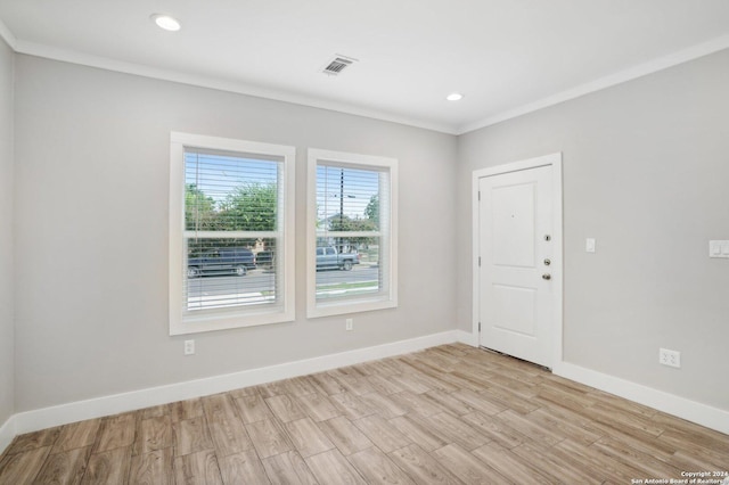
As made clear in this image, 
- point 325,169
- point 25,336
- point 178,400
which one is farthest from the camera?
point 325,169

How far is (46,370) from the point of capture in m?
2.53

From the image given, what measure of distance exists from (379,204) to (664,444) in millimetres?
3023

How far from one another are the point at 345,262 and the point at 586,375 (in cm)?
247

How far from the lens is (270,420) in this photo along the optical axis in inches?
103

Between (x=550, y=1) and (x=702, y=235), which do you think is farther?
(x=702, y=235)

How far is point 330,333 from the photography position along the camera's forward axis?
12.0 feet

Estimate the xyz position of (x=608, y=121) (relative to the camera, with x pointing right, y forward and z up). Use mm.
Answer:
(2074, 3064, 1030)

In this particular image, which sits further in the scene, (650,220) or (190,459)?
(650,220)

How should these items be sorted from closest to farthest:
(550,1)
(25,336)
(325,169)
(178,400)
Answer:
(550,1)
(25,336)
(178,400)
(325,169)

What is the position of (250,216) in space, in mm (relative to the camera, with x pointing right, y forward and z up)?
(-1043, 3291, 234)

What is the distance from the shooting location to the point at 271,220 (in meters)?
3.40

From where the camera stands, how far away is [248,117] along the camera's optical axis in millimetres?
3232

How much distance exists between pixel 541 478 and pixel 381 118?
11.1 ft

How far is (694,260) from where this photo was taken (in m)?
2.60

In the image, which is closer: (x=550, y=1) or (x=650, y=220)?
(x=550, y=1)

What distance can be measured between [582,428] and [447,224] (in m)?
2.55

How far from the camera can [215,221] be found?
313 cm

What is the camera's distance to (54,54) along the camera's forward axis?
8.30 feet

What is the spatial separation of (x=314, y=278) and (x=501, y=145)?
250 cm

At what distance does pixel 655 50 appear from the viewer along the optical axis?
2.62 m

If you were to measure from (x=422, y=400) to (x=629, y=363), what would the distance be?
1.72 m

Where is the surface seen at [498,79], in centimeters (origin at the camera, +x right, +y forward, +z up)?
(116, 312, 141)
